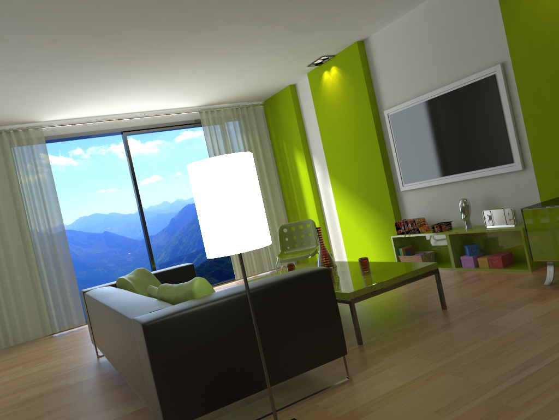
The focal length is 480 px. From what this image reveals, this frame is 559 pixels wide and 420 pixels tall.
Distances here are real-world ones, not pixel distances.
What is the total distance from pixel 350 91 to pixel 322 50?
23.4 inches

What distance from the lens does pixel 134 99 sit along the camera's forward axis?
19.7 ft

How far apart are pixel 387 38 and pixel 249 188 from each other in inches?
157

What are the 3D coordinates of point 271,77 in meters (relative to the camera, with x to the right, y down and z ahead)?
(-0.10, -1.74, 6.36)

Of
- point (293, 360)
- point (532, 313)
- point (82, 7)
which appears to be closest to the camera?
point (293, 360)

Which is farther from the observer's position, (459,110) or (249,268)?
(249,268)

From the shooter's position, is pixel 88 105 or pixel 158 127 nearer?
pixel 88 105

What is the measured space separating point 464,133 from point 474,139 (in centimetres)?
12

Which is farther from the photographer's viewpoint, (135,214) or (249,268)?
(135,214)

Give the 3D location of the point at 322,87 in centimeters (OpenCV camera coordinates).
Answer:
(56, -159, 631)

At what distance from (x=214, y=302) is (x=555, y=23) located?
3314 mm

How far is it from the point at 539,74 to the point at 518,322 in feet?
6.80

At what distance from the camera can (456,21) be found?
4.51m

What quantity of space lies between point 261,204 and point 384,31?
4013 millimetres

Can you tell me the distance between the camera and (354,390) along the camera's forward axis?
245 cm

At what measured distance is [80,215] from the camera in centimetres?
1212

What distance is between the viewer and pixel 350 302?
3.13 m

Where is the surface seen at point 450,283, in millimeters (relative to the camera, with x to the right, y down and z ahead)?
(1499, 643, 4240)

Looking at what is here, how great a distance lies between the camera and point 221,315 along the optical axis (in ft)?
7.41

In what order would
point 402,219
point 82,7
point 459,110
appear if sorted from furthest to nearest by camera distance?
point 402,219 → point 459,110 → point 82,7

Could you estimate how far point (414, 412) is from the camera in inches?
82.5

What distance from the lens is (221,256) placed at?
194cm

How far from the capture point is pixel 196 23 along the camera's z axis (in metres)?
4.08
